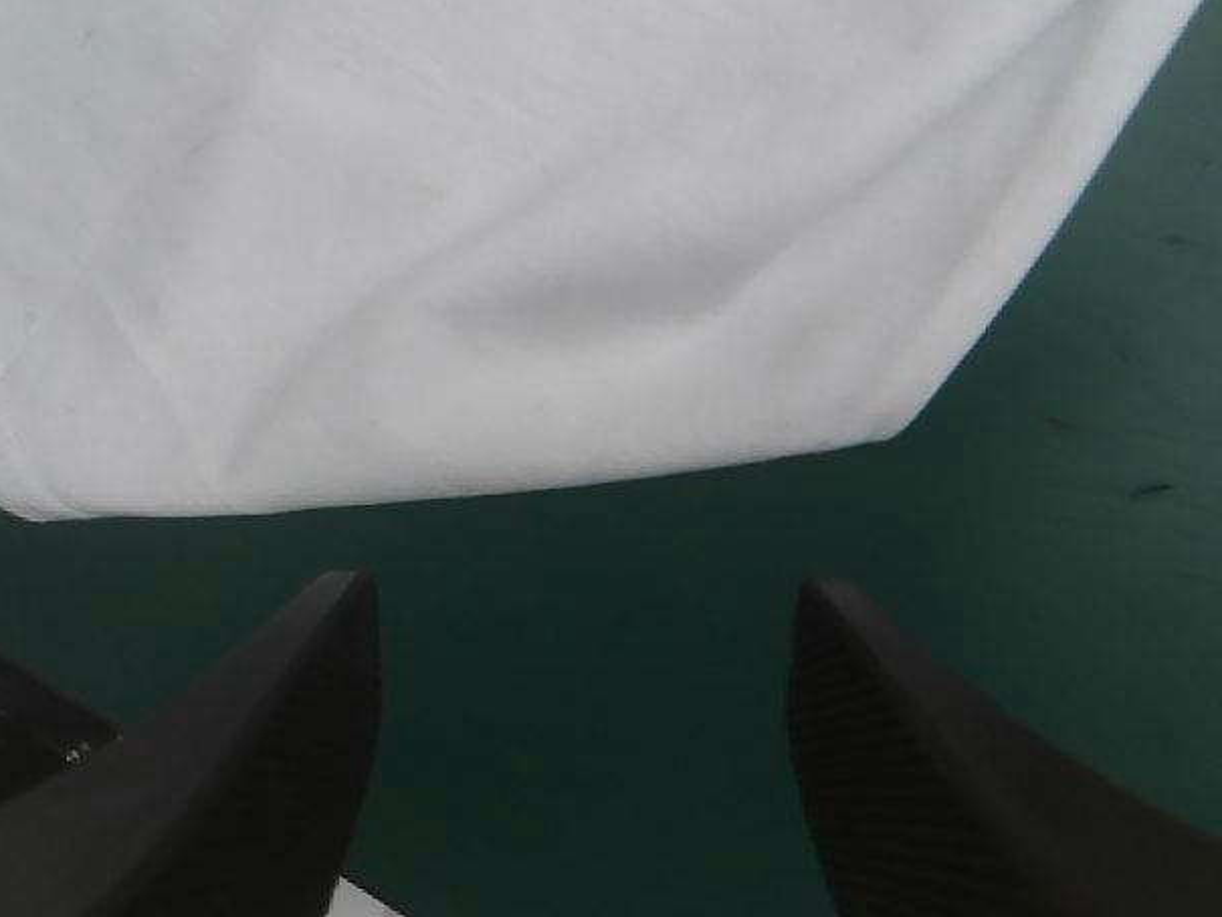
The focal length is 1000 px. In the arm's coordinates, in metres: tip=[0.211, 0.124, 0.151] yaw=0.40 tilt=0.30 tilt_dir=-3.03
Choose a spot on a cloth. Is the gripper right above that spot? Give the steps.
Cloth: pixel (326, 225)
Spot straight below the gripper: (691, 454)
Error right in the image: about -0.076 m
Error up in the image: about 0.039 m
Image right, in the arm's axes = (cos(yaw), sin(yaw)) = (cos(0.40), sin(0.40)) = (0.921, 0.389)
Image up, in the arm's axes = (-sin(yaw), cos(yaw)) = (-0.389, 0.921)
Move = error right * image right + error up * image up = -0.076 * (0.921, 0.389) + 0.039 * (-0.389, 0.921) = (-0.085, 0.006) m
New position = tip + move = (0.211, 0.124) + (-0.085, 0.006) = (0.126, 0.130) m
Length of the move = sqrt((-0.085)^2 + 0.006^2) = 0.085 m
Lined up (within 0.02 m)? 0.085 >= 0.02, so no
